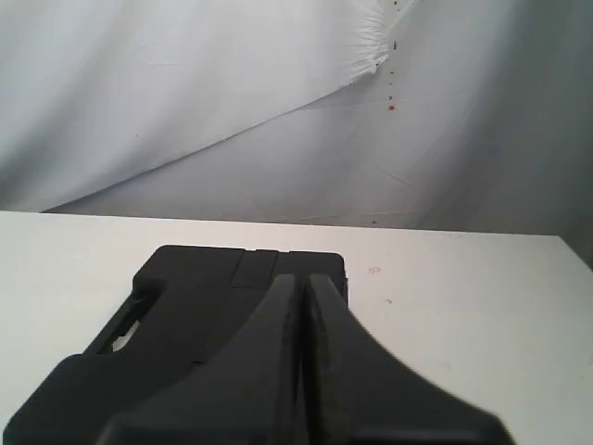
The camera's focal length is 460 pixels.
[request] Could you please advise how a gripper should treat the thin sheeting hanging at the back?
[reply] Keep the gripper clear of the sheeting so that it doesn't snag or tear.
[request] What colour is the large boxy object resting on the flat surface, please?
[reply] The large boxy object is black.
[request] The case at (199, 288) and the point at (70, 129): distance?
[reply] 68cm
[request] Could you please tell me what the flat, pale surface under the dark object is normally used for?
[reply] Supporting things placed on it
